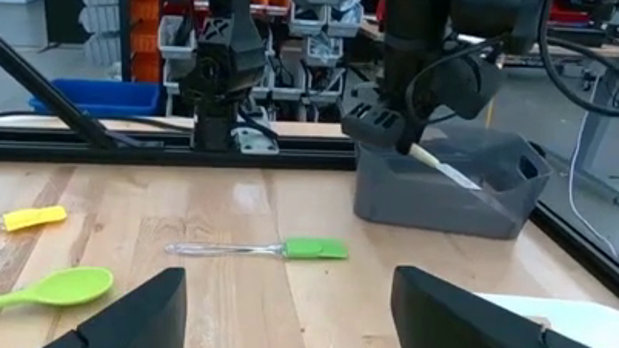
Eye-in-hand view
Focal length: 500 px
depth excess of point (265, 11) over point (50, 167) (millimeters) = 1538
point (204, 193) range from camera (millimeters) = 572
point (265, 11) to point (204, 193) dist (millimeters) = 1703
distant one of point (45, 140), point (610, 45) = point (610, 45)
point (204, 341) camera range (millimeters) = 361
